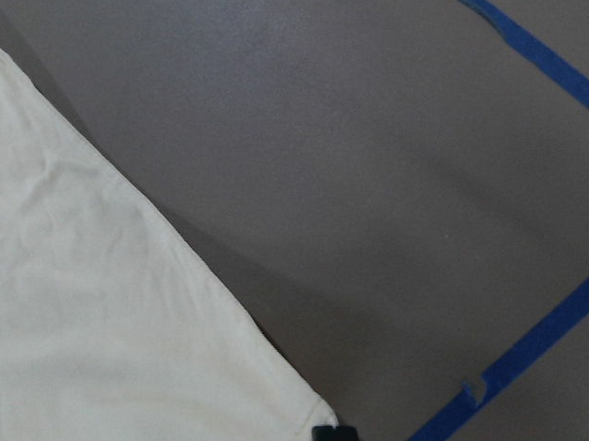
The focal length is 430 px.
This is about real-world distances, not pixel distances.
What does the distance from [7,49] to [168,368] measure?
0.225m

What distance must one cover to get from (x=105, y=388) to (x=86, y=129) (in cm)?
14.6

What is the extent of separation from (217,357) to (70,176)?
0.442 feet

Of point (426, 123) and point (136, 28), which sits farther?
point (136, 28)

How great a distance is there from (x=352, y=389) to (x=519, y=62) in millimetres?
171

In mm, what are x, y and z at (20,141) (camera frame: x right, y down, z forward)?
(-165, -48, 261)

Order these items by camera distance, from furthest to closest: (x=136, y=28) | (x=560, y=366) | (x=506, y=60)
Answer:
(x=136, y=28), (x=506, y=60), (x=560, y=366)

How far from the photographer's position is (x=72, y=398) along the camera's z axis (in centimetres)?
23.2

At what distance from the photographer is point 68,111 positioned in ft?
0.843

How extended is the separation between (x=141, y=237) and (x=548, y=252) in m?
0.199

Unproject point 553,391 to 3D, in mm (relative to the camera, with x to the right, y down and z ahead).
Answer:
(109, 72, 181)

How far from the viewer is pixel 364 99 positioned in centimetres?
21.6

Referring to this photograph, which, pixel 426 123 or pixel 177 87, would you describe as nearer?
pixel 426 123

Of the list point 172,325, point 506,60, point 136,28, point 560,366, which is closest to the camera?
point 560,366

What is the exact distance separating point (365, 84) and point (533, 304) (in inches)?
5.04

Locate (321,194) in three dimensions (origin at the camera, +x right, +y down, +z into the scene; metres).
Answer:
(0.014, -0.013, 0.215)

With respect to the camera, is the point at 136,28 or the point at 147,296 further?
the point at 136,28

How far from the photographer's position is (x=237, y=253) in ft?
0.726

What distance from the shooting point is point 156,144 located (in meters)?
0.240

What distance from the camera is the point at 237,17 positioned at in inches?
9.39

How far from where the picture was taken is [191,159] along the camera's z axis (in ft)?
0.768

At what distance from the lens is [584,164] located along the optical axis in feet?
0.621

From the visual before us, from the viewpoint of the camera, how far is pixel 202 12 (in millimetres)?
244
